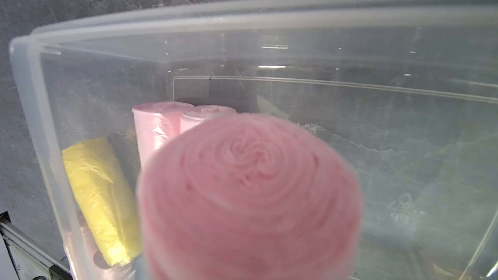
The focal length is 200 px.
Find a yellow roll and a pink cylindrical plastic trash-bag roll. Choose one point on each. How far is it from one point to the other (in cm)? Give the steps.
Yellow roll: pixel (103, 195), depth ≈ 21.2 cm
Pink cylindrical plastic trash-bag roll: pixel (156, 116), depth ≈ 14.4 cm
Difference across the image ≈ 11.3 cm
Depth difference = 21.2 - 14.4 = 6.8 cm
Total distance = √(difference across the image² + depth difference²) = √(11.3² + 6.8²) = 13.2 cm
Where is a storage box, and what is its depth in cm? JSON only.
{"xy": [391, 70], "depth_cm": 12.4}
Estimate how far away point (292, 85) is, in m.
0.148
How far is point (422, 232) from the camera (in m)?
0.143
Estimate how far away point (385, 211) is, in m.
0.148
